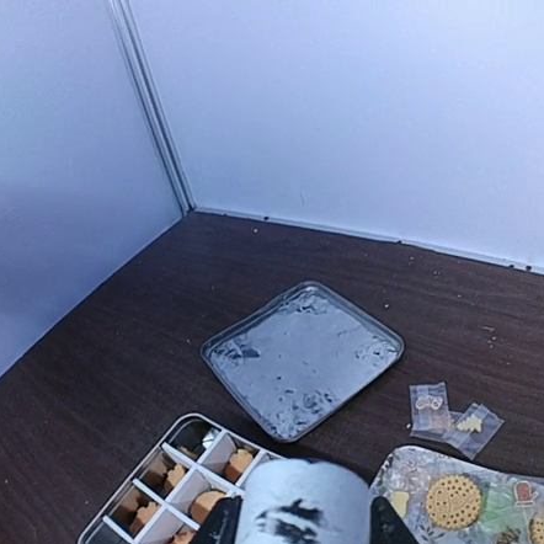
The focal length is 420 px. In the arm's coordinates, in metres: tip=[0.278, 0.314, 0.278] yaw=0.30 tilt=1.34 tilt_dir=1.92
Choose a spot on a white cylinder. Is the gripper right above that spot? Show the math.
White cylinder: at (303, 538)
Where the gripper would land: (303, 516)
Gap right in the image ≈ 0.005 m
Gap up in the image ≈ -0.015 m
Image right, in the arm's axes = (cos(yaw), sin(yaw)) = (cos(0.30), sin(0.30)) = (0.955, 0.296)
Image up, in the arm's axes = (-sin(yaw), cos(yaw)) = (-0.296, 0.955)
Move = gap right · image right + gap up · image up = 0.005 · (0.955, 0.296) + (-0.015) · (-0.296, 0.955) = (0.009, -0.013) m
New position = tip + move = (0.278, 0.314) + (0.009, -0.013) = (0.287, 0.301) m
Length of the move = √(0.009² + (-0.013)²) = 0.016 m
Lined up (within 0.02 m)? 0.016 < 0.02, so yes
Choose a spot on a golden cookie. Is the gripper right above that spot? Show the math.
Golden cookie: at (453, 504)
Where the gripper would land: (303, 516)
Gap right in the image ≈ 0.076 m
Gap up in the image ≈ 0.091 m
Image right, in the arm's axes = (cos(yaw), sin(yaw)) = (cos(0.30), sin(0.30)) = (0.955, 0.296)
Image up, in the arm's axes = (-sin(yaw), cos(yaw)) = (-0.296, 0.955)
Move = gap right · image right + gap up · image up = 0.076 · (0.955, 0.296) + 0.091 · (-0.296, 0.955) = (0.046, 0.109) m
New position = tip + move = (0.278, 0.314) + (0.046, 0.109) = (0.324, 0.423) m
Length of the move = √(0.046² + 0.109²) = 0.118 m
Lined up (within 0.02 m)? 0.118 ≥ 0.02, so no
